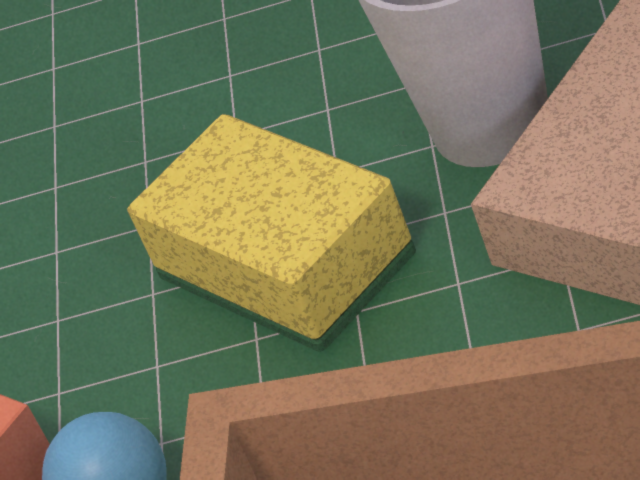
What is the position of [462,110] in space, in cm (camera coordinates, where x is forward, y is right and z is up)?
(90.9, 5.3, 4.8)

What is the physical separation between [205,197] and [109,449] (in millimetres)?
119

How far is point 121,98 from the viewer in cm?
102.7

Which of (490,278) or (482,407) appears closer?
(482,407)

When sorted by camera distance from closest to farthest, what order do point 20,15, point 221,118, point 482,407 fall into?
point 482,407 < point 221,118 < point 20,15

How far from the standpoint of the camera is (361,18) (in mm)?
1018

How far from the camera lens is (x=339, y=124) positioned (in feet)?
3.20

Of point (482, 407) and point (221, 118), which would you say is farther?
point (221, 118)

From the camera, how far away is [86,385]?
2.994 ft

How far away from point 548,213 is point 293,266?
0.09 metres

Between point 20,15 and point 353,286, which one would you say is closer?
point 353,286

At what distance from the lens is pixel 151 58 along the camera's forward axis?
104.0 centimetres

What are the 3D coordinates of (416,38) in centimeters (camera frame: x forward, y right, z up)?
(88.1, 3.5, 7.2)

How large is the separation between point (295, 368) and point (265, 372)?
0.01 meters

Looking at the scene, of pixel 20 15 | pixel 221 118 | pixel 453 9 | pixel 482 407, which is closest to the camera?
pixel 482 407

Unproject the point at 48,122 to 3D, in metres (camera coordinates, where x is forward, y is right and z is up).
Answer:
(1.030, -0.114, 0.049)

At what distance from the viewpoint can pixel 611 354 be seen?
618 mm

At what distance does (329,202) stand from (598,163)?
0.10 metres

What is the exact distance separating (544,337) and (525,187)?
24.6 cm

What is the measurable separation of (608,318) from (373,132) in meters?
0.15

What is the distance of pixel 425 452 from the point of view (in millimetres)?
644

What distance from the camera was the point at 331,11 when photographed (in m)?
1.03

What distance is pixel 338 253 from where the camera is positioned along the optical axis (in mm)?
877
